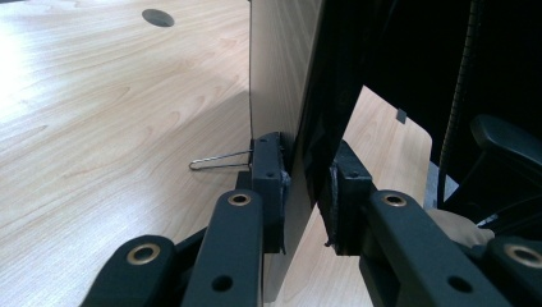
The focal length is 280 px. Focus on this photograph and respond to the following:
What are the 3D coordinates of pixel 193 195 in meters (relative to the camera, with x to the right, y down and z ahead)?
(-0.079, 0.042, 0.284)

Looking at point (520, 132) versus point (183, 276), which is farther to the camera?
point (520, 132)

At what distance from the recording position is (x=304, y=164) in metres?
0.09

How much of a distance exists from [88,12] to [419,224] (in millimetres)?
485

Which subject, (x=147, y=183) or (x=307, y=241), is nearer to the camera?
(x=147, y=183)

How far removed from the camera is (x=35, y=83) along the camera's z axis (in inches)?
11.32

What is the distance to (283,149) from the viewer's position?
105 mm

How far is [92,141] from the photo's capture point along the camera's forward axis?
0.28m

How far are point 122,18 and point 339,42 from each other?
455 millimetres

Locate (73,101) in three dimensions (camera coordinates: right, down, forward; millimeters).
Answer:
(-210, -55, 293)

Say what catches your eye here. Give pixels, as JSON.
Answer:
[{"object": "thin wire clip", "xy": [217, 160]}]

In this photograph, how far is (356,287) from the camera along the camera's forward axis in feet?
0.97

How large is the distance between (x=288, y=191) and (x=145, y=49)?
384 mm

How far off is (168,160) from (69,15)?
25.8 centimetres

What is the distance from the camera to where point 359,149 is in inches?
17.60

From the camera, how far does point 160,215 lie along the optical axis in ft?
0.85

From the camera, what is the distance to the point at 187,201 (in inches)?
10.90

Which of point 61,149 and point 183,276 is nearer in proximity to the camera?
point 183,276
